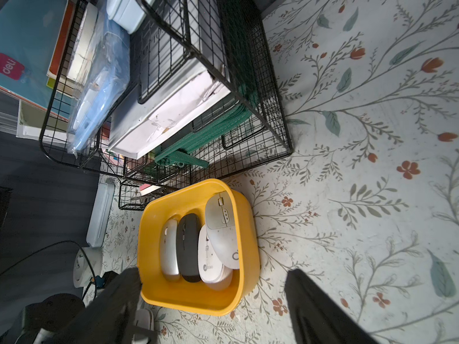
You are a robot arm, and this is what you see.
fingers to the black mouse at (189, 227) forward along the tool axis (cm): 22.2
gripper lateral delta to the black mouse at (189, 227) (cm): 5.2 left
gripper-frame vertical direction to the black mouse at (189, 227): down
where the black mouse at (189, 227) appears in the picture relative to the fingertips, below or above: above
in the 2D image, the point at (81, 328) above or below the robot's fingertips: below
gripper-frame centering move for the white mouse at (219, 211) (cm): 0.5 right, then 10.1 down
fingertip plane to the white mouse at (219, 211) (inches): 7.0
